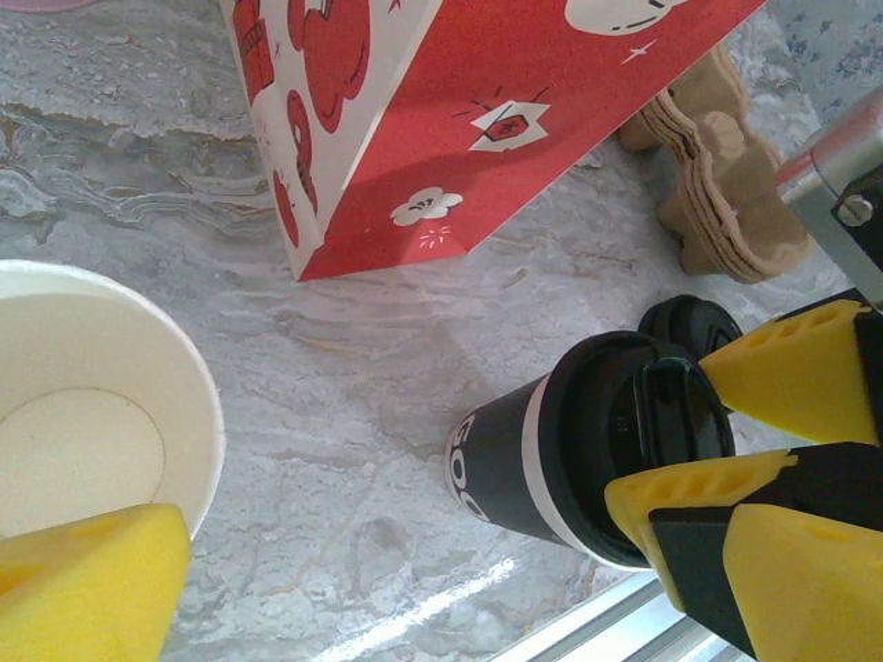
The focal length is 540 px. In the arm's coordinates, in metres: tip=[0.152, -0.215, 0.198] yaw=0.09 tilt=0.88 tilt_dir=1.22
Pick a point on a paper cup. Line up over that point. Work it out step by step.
Paper cup: pixel (112, 421)
Where the gripper would land: (272, 520)
Error right in the image ≈ -0.070 m
Error up in the image ≈ 0.037 m
Image right, in the arm's axes = (cos(yaw), sin(yaw)) = (cos(0.09), sin(0.09)) = (0.996, 0.090)
Image up, in the arm's axes = (-sin(yaw), cos(yaw)) = (-0.090, 0.996)
Move = error right × image right + error up × image up = -0.070 × (0.996, 0.090) + 0.037 × (-0.090, 0.996) = (-0.073, 0.031) m
Target = tip + move = (0.152, -0.215) + (-0.073, 0.031) = (0.079, -0.184) m
Distance to move = √((-0.073)² + 0.031²) = 0.079 m
Lined up already (within 0.02 m)? 0.079 ≥ 0.02, so no
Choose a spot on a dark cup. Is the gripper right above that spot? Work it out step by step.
Dark cup: pixel (627, 406)
Where the gripper would land: (272, 520)
Error right in the image ≈ 0.096 m
Error up in the image ≈ 0.040 m
Image right, in the arm's axes = (cos(yaw), sin(yaw)) = (cos(0.09), sin(0.09)) = (0.996, 0.090)
Image up, in the arm's axes = (-sin(yaw), cos(yaw)) = (-0.090, 0.996)
Move = error right × image right + error up × image up = 0.096 × (0.996, 0.090) + 0.040 × (-0.090, 0.996) = (0.092, 0.048) m
Target = tip + move = (0.152, -0.215) + (0.092, 0.048) = (0.244, -0.167) m
Distance to move = √(0.092² + 0.048²) = 0.104 m
Lined up (within 0.02 m)? 0.104 ≥ 0.02, so no
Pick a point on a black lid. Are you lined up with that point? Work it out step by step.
Black lid: pixel (691, 323)
Where the gripper would land: (272, 520)
Error right in the image ≈ 0.253 m
Error up in the image ≈ 0.124 m
Image right, in the arm's axes = (cos(yaw), sin(yaw)) = (cos(0.09), sin(0.09)) = (0.996, 0.090)
Image up, in the arm's axes = (-sin(yaw), cos(yaw)) = (-0.090, 0.996)
Move = error right × image right + error up × image up = 0.253 × (0.996, 0.090) + 0.124 × (-0.090, 0.996) = (0.241, 0.146) m
Target = tip + move = (0.152, -0.215) + (0.241, 0.146) = (0.393, -0.069) m
Distance to move = √(0.241² + 0.146²) = 0.282 m
Lined up (within 0.02 m)? 0.282 ≥ 0.02, so no
